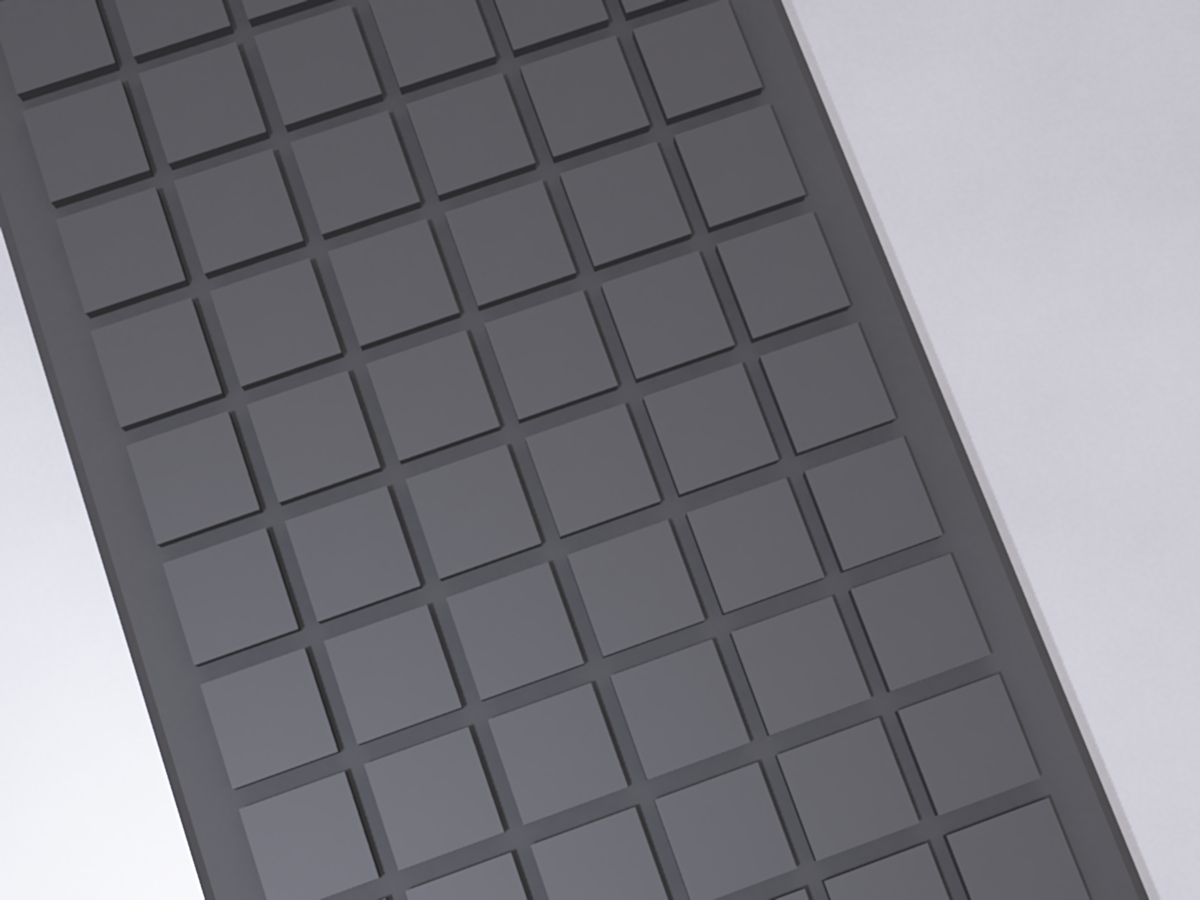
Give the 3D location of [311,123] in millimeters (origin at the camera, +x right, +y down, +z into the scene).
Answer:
(-46, -52, 280)

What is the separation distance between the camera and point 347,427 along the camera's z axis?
0.878 ft

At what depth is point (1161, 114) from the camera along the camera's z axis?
29.8cm

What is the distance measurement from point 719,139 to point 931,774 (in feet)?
0.336

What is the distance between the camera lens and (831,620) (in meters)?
0.262

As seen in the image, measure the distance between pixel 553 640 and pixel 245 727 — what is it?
0.153 ft

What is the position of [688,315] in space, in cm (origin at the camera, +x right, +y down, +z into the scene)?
(1.4, -2.1, 27.2)

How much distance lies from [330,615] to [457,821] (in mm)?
35

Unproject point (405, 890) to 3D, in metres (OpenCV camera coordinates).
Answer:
(-0.028, 0.064, 0.256)

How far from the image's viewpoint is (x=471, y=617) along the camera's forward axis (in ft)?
0.859

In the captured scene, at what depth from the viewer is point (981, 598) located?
0.266m

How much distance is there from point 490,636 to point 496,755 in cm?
1.7

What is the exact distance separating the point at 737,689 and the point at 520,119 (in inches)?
3.77

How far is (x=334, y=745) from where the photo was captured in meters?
0.258

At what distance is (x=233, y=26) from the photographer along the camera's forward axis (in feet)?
0.932

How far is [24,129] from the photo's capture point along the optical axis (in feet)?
0.919

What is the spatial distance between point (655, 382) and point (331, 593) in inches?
2.31

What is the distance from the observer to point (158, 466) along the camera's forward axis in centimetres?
26.6
